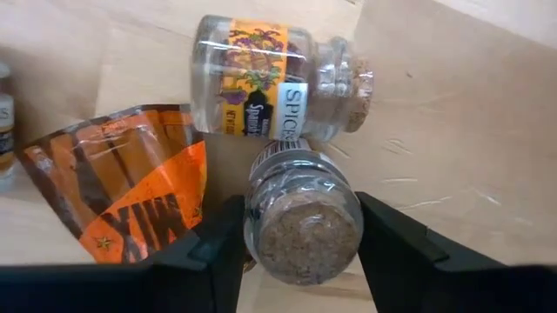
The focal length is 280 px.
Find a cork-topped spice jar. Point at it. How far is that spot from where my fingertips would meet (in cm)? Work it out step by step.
Where the fingertips would meet: pixel (306, 204), depth ~ 10.9 cm
Cork-topped spice jar: pixel (283, 85), depth ~ 8.7 cm
Ahead = object depth - fingertip depth = 8.7 - 10.9 = -2.2 cm
Right of the fingertips ~ -0.9 cm
Down from the fingertips ~ -4.0 cm
Distance = sqrt(ahead**2 + right**2 + down**2) = sqrt((-2.2)**2 + (-0.9)**2 + (-4.0)**2) = 4.7 cm
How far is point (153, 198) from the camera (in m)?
0.11
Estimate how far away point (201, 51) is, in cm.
8.7
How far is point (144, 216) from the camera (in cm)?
10.7
